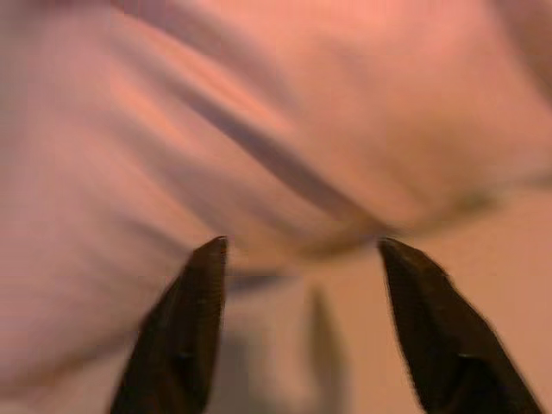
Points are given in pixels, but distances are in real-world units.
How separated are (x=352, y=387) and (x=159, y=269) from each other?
10.3 cm

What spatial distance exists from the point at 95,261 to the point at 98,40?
7.6cm

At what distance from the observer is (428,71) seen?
0.104 metres

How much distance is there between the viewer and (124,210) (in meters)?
0.113

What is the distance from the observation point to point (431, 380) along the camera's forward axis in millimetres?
76

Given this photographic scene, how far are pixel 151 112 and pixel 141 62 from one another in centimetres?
1.8

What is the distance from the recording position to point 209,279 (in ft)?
0.286

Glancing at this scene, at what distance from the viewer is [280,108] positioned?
100mm

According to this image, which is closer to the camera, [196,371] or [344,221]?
[196,371]

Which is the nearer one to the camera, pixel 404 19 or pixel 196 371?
pixel 196 371

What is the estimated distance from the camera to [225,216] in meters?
0.116

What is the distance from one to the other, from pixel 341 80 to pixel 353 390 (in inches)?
5.30

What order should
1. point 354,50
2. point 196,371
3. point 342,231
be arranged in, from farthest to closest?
point 342,231 → point 354,50 → point 196,371

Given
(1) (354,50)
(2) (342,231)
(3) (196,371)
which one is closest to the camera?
(3) (196,371)

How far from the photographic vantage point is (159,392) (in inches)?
2.43

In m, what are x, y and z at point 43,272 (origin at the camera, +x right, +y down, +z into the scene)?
(-0.083, 0.025, 0.121)

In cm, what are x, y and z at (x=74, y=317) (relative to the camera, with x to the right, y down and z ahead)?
(-7.6, 4.4, 12.8)

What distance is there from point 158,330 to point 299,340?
4.48 inches

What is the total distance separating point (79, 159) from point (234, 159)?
5.3cm

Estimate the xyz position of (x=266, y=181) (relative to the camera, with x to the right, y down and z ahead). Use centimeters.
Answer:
(-0.4, -0.7, 11.2)

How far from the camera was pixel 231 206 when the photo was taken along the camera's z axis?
11.5 centimetres

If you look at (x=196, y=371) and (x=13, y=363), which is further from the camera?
(x=13, y=363)

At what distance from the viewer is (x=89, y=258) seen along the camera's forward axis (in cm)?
11.8
